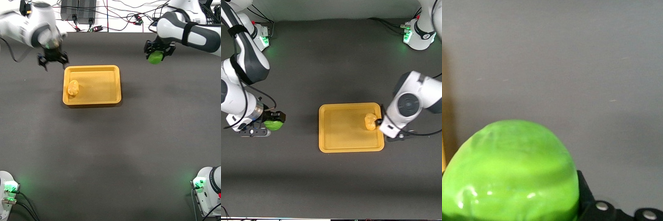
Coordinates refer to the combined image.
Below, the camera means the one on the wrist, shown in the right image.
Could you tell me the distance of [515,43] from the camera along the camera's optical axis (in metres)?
0.347

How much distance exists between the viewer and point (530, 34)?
343 mm

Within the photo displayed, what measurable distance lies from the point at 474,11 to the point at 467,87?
117mm

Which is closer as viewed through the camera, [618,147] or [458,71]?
[458,71]

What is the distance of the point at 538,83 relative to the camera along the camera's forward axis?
36.2 cm

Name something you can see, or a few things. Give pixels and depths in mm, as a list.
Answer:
- apple [507, 183]: 111 mm

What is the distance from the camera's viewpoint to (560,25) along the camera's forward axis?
339 mm

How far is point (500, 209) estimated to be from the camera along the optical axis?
10.7cm

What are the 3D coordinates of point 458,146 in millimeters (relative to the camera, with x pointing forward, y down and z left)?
(393, 62, 162)

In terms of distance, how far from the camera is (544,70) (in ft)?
1.170

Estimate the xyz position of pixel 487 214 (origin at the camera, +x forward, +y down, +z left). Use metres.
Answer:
(0.106, 0.047, 0.030)

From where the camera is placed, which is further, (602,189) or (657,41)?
(602,189)

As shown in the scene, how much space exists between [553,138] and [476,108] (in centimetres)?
25.8

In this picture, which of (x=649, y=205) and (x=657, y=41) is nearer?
(x=657, y=41)

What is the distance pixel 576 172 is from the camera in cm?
14.0

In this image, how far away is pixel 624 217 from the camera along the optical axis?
11.8 cm

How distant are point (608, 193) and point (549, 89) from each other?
0.200 m

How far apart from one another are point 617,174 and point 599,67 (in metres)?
0.175
